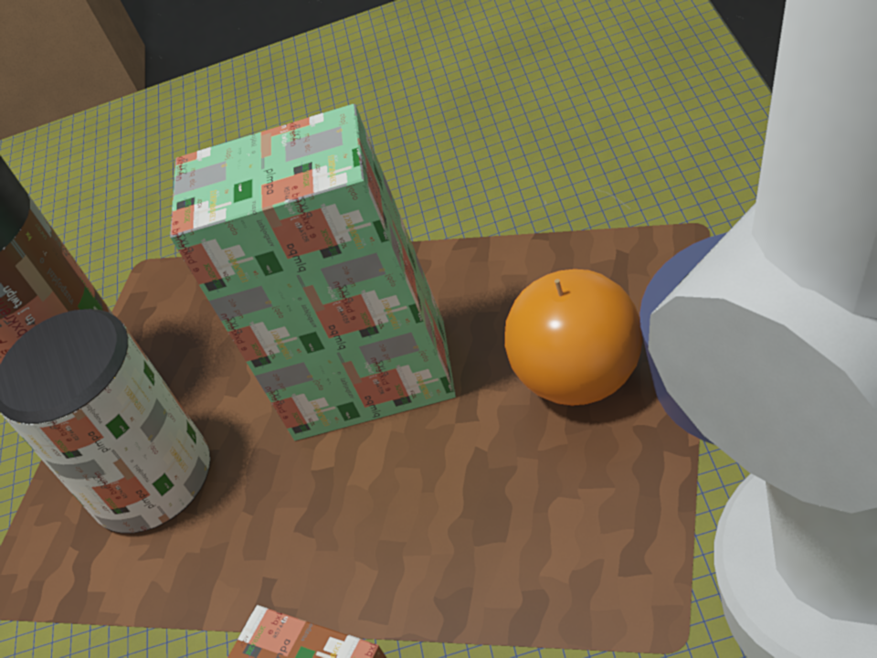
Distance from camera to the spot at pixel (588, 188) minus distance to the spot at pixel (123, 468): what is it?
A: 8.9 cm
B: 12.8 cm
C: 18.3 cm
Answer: B
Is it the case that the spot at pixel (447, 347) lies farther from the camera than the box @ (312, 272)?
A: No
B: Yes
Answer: B
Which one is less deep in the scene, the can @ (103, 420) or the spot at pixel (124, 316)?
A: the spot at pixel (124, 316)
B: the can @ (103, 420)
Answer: B
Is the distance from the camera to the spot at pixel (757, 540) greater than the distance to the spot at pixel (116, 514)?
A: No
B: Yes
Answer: A
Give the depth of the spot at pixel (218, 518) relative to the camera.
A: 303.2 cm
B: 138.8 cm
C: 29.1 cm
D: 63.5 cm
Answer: D
